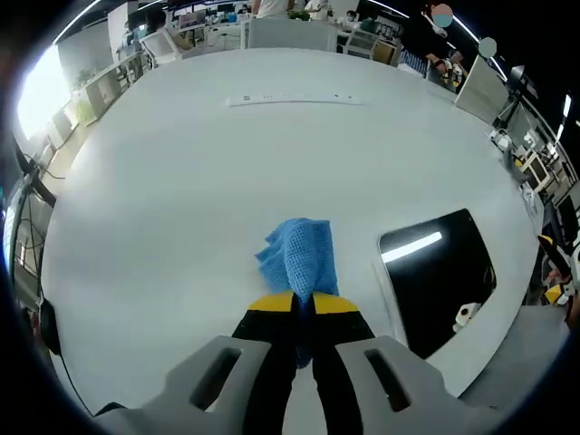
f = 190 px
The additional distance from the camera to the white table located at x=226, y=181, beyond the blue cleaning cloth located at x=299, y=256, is 12.4 cm.
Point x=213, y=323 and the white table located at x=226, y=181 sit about 17.4 cm from each other.
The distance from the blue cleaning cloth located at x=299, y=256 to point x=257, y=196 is 13.4 cm.
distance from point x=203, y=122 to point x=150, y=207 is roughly 19.4 cm
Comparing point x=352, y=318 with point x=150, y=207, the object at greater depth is point x=150, y=207.
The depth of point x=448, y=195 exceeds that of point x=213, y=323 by 11.2 cm.
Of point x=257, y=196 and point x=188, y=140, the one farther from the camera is point x=188, y=140.
